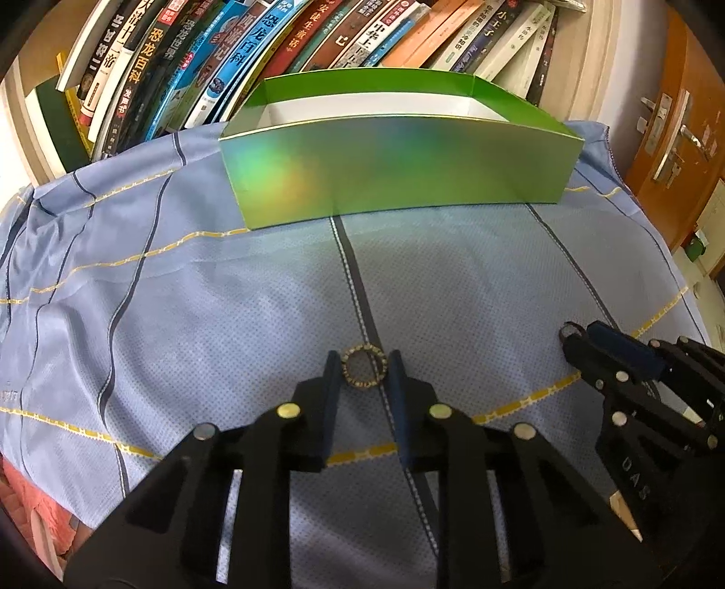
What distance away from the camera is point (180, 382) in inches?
4.65

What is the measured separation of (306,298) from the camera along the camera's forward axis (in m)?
0.151

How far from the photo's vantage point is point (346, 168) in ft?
0.524

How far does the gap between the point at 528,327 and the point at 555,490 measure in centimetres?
11.0

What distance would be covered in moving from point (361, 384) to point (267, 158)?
0.438ft

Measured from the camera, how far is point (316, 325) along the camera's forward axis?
0.467 feet

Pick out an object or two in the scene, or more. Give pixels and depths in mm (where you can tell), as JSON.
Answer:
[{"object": "shiny green open box", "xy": [399, 172], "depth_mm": 168}, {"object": "blue cloth", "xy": [226, 317], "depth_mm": 143}, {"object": "gold beaded ring", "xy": [364, 367]}]

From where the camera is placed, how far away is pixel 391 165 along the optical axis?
0.533ft

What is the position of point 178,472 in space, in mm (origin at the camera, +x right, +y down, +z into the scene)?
(-48, 48, 49)

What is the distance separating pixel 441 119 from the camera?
13.9 centimetres

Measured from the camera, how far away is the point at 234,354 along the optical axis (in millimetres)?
131

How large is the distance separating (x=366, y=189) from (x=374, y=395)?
127 mm

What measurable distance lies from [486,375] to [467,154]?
138 millimetres

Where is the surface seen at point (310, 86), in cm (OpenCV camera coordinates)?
(-6.2, -23.8, 26.2)

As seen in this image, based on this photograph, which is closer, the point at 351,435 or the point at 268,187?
the point at 351,435

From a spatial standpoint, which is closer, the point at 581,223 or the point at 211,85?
the point at 581,223

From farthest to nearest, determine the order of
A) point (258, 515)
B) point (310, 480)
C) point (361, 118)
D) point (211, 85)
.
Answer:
point (211, 85) → point (361, 118) → point (310, 480) → point (258, 515)

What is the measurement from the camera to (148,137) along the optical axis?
0.238 meters
